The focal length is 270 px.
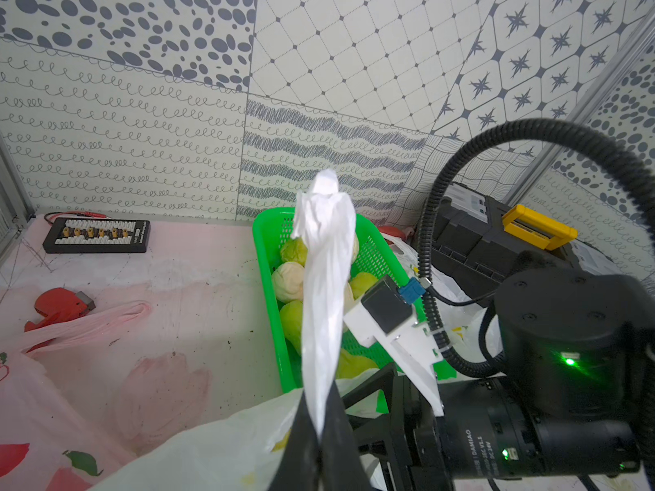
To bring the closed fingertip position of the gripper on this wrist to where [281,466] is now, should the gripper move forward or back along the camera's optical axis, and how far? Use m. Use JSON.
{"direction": "back", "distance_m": 0.033}

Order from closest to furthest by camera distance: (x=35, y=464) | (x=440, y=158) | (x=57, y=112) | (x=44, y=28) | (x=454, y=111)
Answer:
(x=35, y=464) → (x=44, y=28) → (x=57, y=112) → (x=454, y=111) → (x=440, y=158)

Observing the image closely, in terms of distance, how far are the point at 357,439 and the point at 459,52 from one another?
63.7 cm

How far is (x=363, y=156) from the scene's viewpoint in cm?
63.3

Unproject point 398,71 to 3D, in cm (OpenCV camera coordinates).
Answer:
(13.7, -31.6, 53.0)

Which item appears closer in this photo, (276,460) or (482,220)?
(276,460)

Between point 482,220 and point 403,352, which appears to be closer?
point 403,352

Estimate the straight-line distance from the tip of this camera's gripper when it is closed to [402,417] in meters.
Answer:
0.121

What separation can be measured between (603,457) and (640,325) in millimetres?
75

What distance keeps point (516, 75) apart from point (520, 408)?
0.683m

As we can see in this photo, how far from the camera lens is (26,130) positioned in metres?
0.436

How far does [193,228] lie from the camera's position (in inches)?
22.74

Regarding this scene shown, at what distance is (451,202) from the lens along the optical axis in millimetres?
602

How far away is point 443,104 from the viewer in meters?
0.603

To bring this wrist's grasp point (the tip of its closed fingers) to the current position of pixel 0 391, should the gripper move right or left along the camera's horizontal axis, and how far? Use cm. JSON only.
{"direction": "left", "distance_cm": 29.0}

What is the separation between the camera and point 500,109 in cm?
64.9

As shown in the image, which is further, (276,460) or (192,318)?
(192,318)

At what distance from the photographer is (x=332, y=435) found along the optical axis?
7.1 cm

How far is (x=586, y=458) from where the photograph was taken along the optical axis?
15.5 cm

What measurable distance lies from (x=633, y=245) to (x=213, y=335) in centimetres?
88.8

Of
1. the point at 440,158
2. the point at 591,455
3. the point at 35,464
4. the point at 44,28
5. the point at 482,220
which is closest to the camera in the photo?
the point at 591,455

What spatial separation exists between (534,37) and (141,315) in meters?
0.874

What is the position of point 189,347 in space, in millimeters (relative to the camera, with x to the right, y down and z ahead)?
(-207, 143, 411)

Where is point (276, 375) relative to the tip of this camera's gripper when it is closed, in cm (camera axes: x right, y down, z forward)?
(-7.6, 13.5, 32.5)

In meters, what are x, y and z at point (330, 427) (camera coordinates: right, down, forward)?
(0.001, 0.044, 0.073)

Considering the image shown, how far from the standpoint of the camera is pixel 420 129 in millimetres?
627

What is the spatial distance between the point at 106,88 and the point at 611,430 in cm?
66.2
